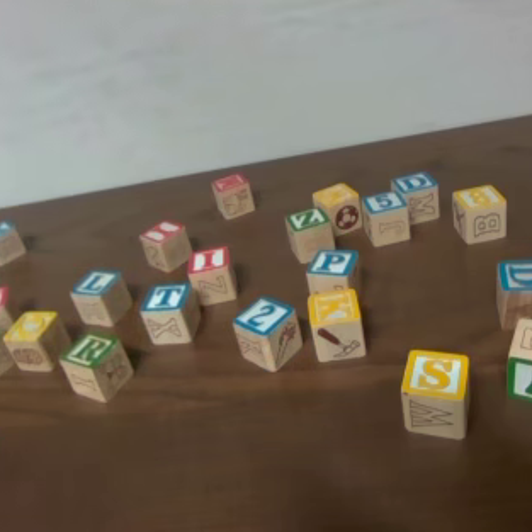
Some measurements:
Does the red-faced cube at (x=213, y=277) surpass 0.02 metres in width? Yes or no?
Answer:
Yes.
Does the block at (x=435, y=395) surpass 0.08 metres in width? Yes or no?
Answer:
No.
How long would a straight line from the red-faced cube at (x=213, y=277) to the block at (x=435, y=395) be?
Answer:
I get 7.4 inches.
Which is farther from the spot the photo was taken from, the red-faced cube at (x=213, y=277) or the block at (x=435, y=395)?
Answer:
It's the red-faced cube.
